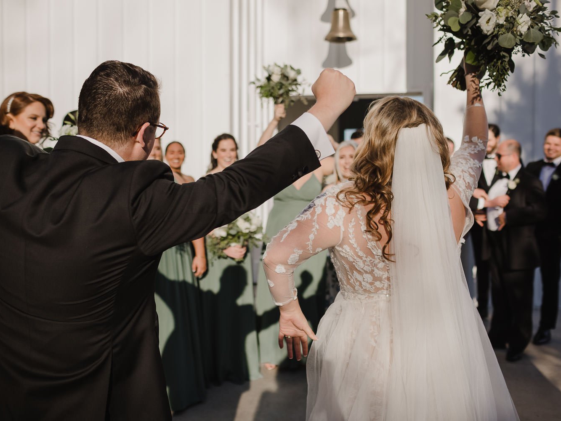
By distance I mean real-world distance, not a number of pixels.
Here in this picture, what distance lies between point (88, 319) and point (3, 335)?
0.96ft

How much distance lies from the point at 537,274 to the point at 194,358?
19.3 feet

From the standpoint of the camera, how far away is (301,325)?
2.41 m

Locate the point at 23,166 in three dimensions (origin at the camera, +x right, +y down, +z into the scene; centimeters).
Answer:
(-74, -13, 147)

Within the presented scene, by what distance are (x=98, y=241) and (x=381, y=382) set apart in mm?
1487

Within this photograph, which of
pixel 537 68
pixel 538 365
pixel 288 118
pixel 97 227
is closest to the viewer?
pixel 97 227

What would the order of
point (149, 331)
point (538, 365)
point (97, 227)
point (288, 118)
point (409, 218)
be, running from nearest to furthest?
point (97, 227), point (149, 331), point (409, 218), point (538, 365), point (288, 118)

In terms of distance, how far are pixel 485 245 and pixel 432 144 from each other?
13.3ft

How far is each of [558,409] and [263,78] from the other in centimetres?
664

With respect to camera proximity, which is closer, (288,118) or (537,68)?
(537,68)

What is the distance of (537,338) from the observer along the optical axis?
20.0ft

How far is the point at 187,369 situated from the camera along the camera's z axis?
426 cm

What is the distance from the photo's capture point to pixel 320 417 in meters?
2.42

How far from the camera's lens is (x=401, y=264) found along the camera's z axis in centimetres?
225

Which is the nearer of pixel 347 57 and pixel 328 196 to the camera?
pixel 328 196

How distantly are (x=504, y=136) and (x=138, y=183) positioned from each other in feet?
25.5

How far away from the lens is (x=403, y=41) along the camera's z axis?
8.81 m

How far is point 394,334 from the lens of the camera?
90.1 inches

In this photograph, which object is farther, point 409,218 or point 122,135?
point 409,218

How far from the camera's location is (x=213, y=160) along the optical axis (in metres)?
5.73

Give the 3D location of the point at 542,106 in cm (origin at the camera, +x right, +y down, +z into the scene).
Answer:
(401, -159, 792)

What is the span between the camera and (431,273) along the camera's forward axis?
7.37 feet

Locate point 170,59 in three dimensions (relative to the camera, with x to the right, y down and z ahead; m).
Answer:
(-1.87, -2.56, 8.67)
